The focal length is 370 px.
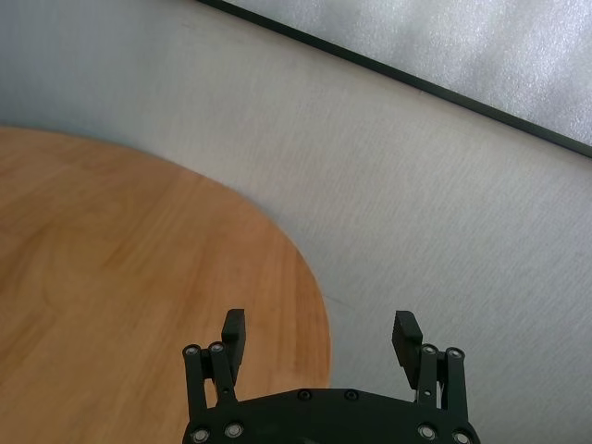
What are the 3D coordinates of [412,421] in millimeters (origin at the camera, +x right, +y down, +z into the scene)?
(31, 53, 98)

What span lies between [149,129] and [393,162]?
387 millimetres

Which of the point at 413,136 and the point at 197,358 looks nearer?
the point at 197,358

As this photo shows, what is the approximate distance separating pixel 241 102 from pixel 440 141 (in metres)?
0.28

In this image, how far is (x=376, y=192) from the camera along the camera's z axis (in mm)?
531

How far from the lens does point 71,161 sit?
0.49m

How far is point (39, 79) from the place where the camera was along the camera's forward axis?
60.3 cm

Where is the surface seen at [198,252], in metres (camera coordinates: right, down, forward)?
(-0.111, 0.032, 0.417)

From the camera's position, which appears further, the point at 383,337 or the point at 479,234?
the point at 383,337

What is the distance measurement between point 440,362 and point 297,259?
0.34 meters

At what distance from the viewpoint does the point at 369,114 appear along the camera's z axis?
1.610ft

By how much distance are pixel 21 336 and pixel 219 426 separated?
246 mm

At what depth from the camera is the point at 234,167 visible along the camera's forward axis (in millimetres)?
575

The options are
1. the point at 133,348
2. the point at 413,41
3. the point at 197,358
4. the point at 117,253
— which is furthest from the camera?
the point at 413,41

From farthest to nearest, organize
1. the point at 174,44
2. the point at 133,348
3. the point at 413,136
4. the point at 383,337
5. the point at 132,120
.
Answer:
the point at 383,337
the point at 132,120
the point at 174,44
the point at 413,136
the point at 133,348

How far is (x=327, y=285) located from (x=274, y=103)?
0.995 ft

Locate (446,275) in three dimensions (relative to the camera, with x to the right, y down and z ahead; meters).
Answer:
(0.228, 0.077, 0.552)

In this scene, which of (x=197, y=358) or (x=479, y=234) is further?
(x=479, y=234)

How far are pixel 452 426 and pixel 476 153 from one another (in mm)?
447

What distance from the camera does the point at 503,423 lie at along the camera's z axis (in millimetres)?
632

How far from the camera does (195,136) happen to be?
1.875 feet

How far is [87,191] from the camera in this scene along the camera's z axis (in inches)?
17.59

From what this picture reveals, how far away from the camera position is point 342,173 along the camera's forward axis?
534mm
